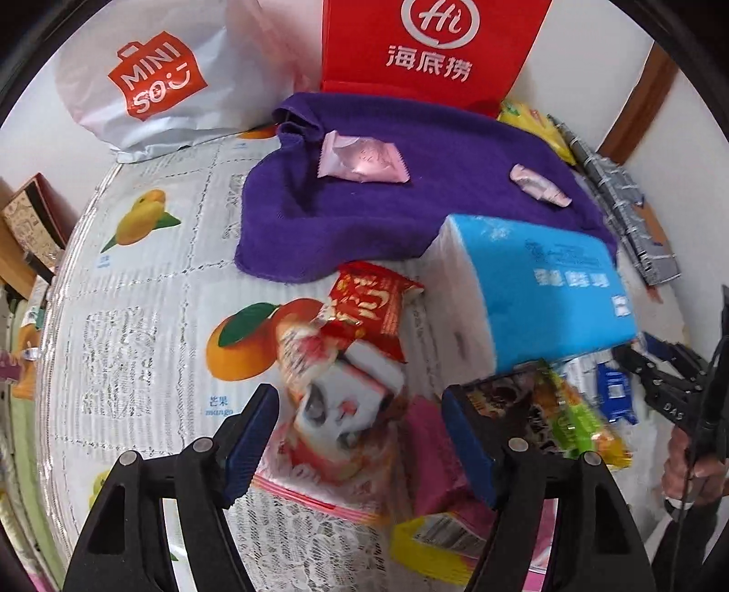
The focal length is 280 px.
### How far away does the point at [415, 142] sit from the point where this was shot? I need it in cm. Answer in a sentence.
From the lens, the point at [415, 142] is about 25.5 cm away.

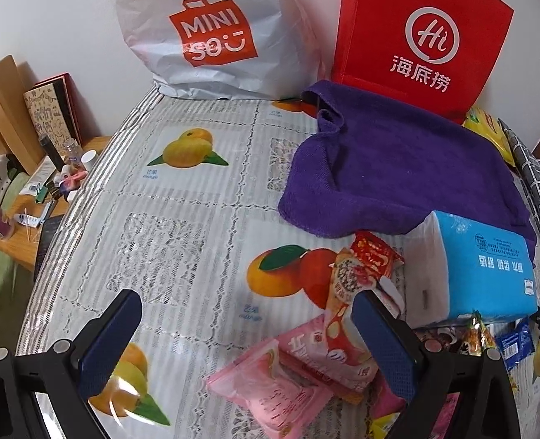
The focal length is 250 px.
### How far away does the point at [397, 269] sit from the point where this was shot? I need it in cm. Answer in a sentence.
From the lens, the point at [397, 269] is about 20.6 cm away.

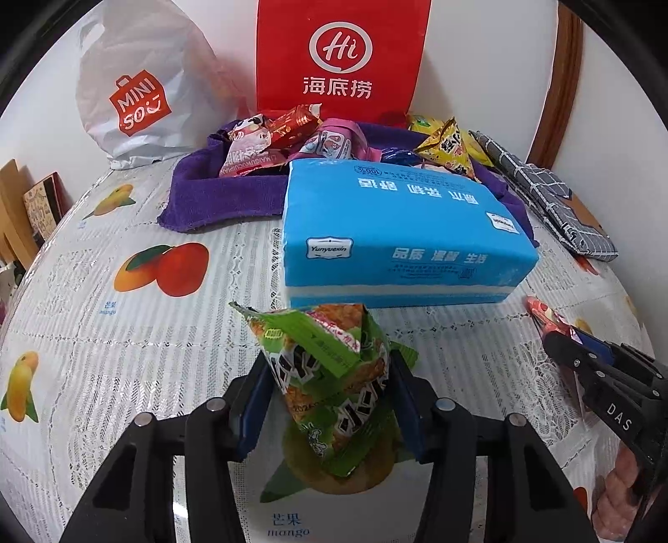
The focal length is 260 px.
### How far away does the point at [318, 298] sit from the point where this was shot? I need it in cm. Answer in a sentence.
From the lens, the point at [318, 298] is about 13.5 cm away.

